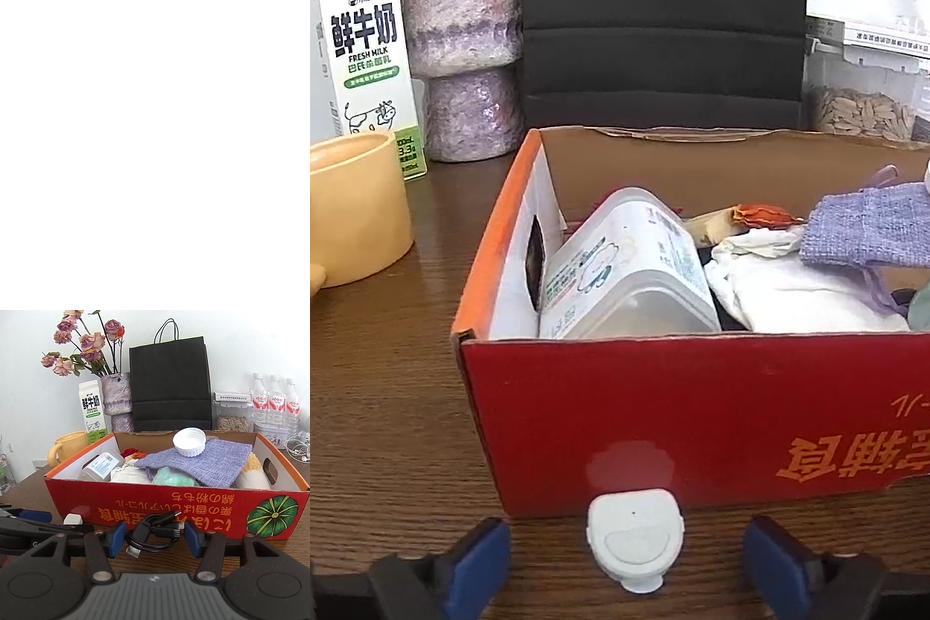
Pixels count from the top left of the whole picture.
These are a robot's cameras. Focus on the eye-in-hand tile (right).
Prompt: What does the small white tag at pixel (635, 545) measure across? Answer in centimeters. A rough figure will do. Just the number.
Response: 3

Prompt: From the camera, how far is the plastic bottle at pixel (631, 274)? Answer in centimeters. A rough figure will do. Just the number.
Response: 17

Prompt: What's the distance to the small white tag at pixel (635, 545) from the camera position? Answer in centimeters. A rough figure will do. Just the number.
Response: 15

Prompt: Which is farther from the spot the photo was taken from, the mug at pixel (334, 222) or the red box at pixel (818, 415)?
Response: mug

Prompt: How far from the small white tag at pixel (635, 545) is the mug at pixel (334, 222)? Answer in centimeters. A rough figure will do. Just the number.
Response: 26

